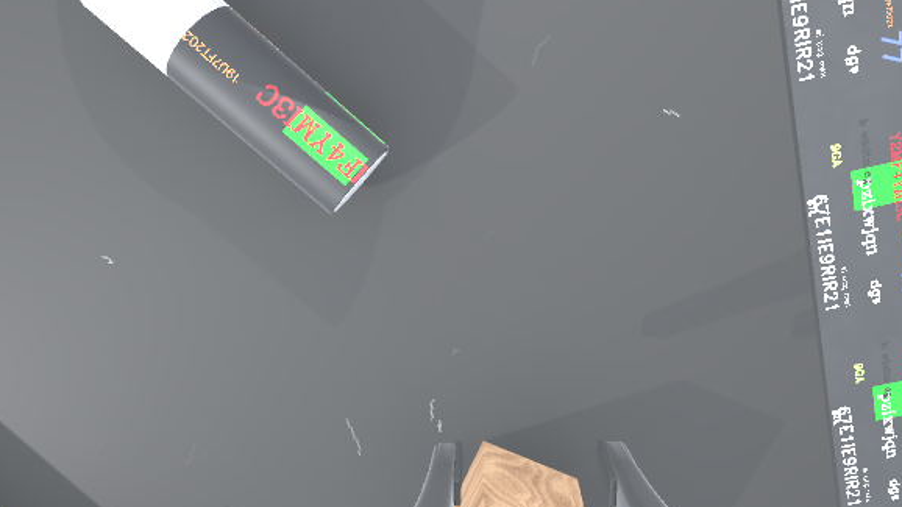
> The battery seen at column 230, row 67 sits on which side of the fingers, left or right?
left
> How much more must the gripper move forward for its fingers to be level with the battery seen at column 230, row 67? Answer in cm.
0.8 cm
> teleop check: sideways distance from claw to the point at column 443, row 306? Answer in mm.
21 mm to the left
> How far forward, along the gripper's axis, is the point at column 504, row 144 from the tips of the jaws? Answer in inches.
1.1 in
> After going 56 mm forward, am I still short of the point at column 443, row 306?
no
